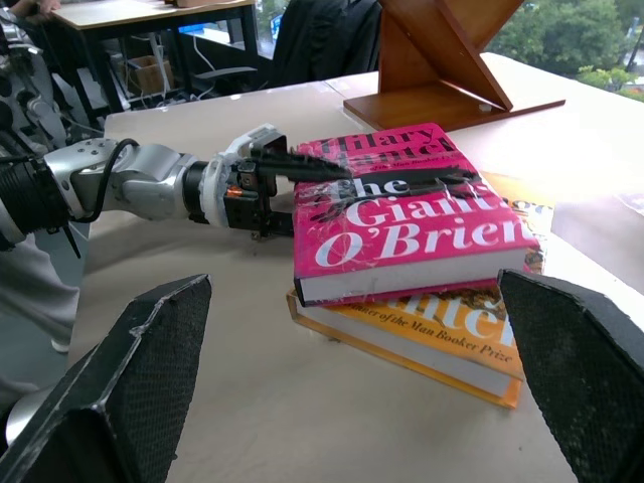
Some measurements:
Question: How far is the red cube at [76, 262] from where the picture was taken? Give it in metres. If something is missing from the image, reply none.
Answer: none

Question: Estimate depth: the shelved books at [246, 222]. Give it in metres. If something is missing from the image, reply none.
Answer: none

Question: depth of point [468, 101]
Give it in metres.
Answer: 0.596 m

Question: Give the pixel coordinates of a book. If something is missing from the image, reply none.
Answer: [404, 205]

